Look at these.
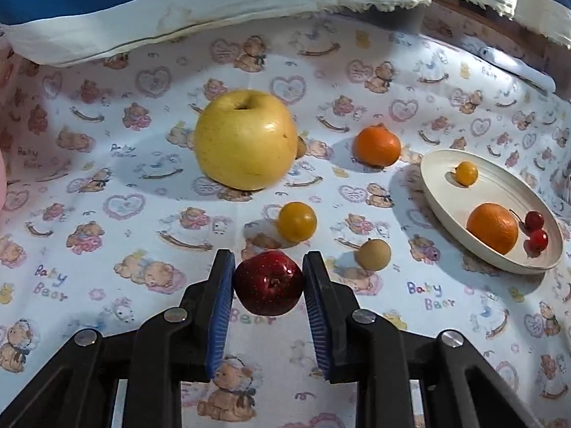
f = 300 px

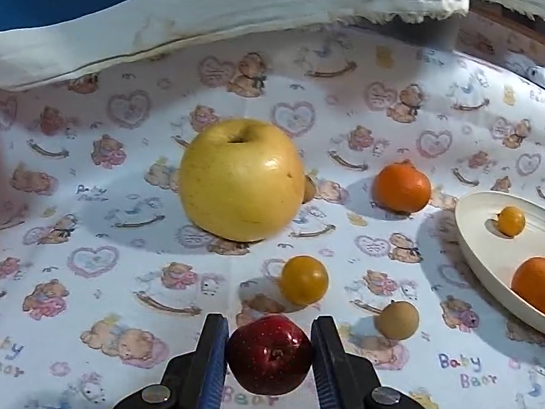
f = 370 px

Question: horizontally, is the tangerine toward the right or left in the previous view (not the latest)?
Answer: right

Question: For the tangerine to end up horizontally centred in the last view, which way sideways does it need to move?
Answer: left

